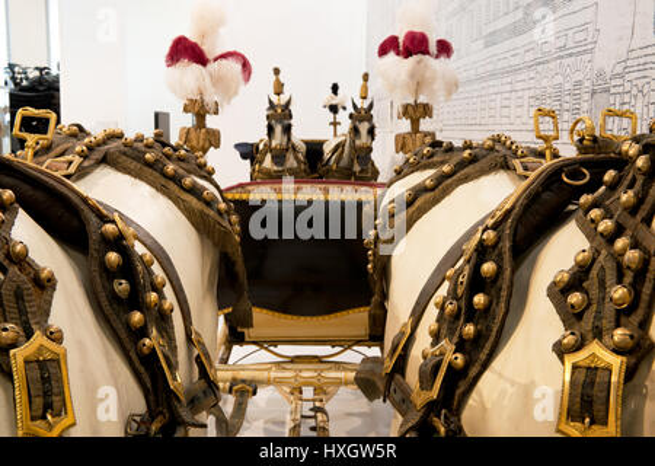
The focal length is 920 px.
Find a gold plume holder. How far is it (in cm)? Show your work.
Location: (200, 127)
Edge pixels: (198, 99), (203, 153)
Size in the image = √((203 − 198)² + (153 − 99)²) = 54 px
Real size ≈ 17.0 cm
Distance = focal length × real size ÷ size in the image = 920 × 17.0 ÷ 54 = 289.6 cm
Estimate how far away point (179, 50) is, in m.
2.94
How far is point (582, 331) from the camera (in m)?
1.46
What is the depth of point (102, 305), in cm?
153.9
